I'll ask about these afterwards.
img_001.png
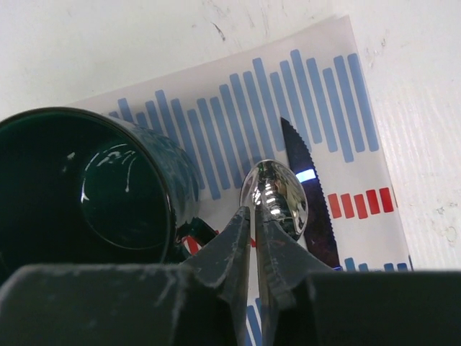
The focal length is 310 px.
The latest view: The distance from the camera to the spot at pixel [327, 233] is 203 millimeters.
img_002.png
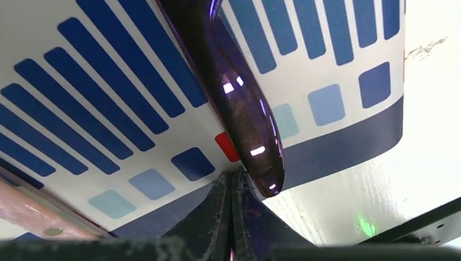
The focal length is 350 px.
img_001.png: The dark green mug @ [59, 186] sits 168 millimeters from the camera.
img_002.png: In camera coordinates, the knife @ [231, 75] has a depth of 106 millimeters.
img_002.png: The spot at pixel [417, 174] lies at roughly 203 millimeters from the camera.
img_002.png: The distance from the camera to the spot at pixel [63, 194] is 129 millimeters.
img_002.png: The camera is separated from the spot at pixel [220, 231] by 84 millimeters.
